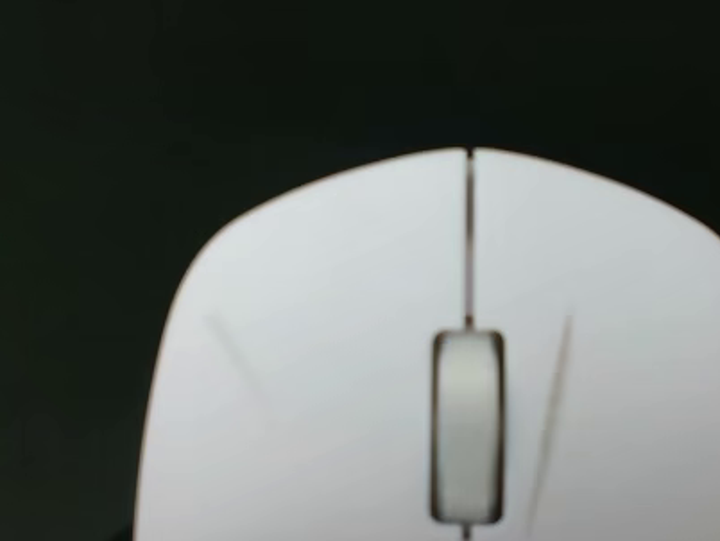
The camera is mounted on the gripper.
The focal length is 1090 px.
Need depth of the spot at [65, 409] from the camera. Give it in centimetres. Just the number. 16.0
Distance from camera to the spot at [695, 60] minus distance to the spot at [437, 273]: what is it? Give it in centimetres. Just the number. 4.2
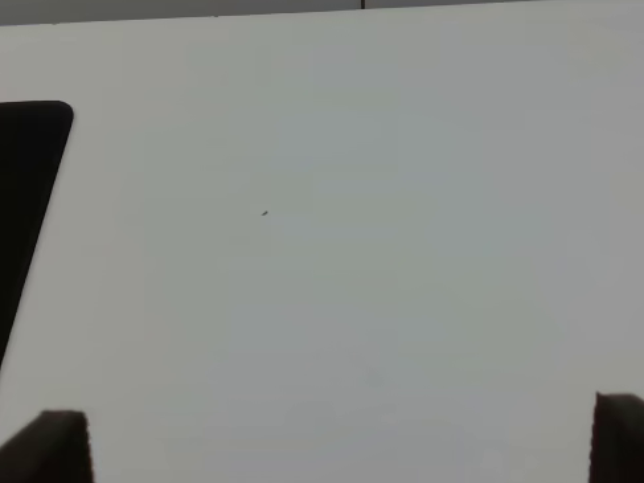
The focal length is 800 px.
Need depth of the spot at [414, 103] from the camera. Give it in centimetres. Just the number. 57.0
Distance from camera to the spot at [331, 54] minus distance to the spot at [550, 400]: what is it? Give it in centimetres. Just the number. 19.6
